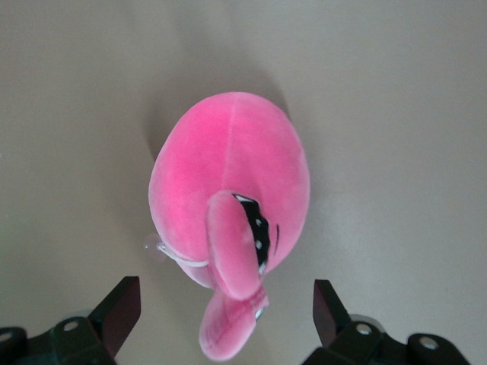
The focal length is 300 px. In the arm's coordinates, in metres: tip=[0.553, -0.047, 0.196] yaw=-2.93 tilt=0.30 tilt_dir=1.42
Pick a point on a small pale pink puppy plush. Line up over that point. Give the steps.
Small pale pink puppy plush: pixel (251, 220)
Where the gripper would land: (228, 291)
Gap right in the image ~ 0.012 m
Gap up in the image ~ 0.036 m
Image right, in the arm's axes = (cos(yaw), sin(yaw)) = (cos(-2.93), sin(-2.93)) = (-0.978, -0.210)
Image up, in the arm's axes = (-sin(yaw), cos(yaw)) = (0.210, -0.978)
Move = gap right * image right + gap up * image up = 0.012 * (-0.978, -0.210) + 0.036 * (0.210, -0.978) = (-0.004, -0.038) m
New position = tip + move = (0.553, -0.047) + (-0.004, -0.038) = (0.549, -0.085) m
Length of the move = sqrt((-0.004)**2 + (-0.038)**2) = 0.038 m
Lined up before moving (within 0.02 m)? 0.038 >= 0.02, so no
